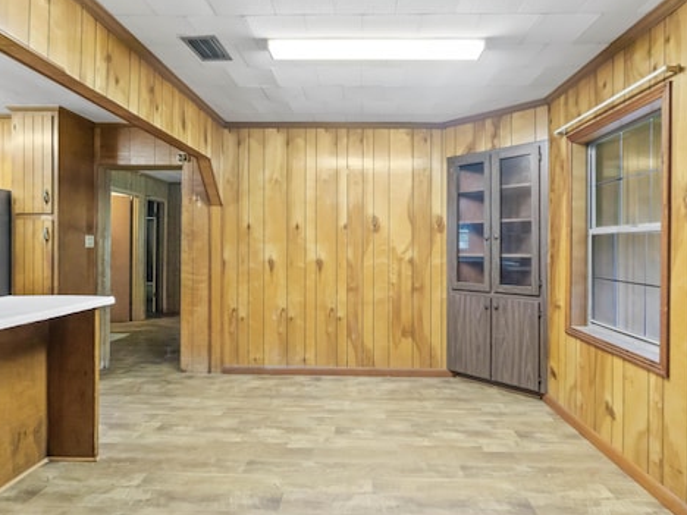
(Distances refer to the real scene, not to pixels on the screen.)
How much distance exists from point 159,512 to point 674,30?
3399 mm

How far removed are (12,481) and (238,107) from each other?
304cm

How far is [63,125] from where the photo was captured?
13.6 feet

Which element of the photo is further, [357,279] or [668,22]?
[357,279]

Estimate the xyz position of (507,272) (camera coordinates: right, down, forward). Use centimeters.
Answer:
(143, 13, 397)

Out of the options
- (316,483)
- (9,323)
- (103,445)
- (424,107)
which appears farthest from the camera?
(424,107)

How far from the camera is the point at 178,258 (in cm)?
879

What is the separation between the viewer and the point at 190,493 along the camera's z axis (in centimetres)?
236

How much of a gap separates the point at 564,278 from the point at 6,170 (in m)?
4.95

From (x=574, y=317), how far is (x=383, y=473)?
1.81 meters

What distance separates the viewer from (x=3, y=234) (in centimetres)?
404

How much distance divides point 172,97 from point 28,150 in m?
1.74

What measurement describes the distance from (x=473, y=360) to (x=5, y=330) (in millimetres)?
3483

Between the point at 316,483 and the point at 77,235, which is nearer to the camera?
the point at 316,483

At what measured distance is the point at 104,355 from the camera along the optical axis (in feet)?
15.8

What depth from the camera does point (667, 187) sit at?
88.5 inches

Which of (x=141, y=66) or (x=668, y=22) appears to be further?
(x=141, y=66)

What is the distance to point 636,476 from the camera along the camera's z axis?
96.6 inches

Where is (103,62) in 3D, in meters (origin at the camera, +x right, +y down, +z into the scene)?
(-1.26, -1.02, 2.40)

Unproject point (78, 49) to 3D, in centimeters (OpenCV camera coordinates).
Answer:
(-125, -99, 217)

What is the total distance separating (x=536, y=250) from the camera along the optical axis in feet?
12.3

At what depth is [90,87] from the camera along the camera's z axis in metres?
2.28

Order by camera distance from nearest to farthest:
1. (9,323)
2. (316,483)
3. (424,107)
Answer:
1. (9,323)
2. (316,483)
3. (424,107)
